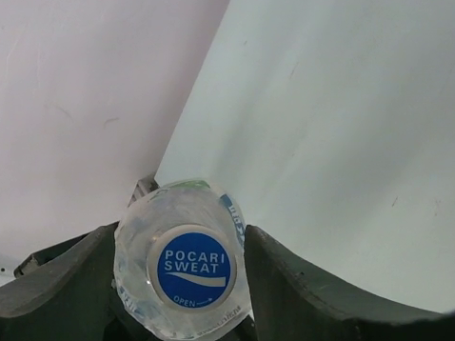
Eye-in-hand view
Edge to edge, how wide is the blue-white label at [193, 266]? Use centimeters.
Approx. 3.1 cm.

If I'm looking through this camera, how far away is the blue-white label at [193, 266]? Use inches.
Approx. 6.2 in.

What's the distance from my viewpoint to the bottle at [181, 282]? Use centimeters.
Approx. 15.9 cm.

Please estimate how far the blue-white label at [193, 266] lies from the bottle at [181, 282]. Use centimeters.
Approx. 0.9 cm.

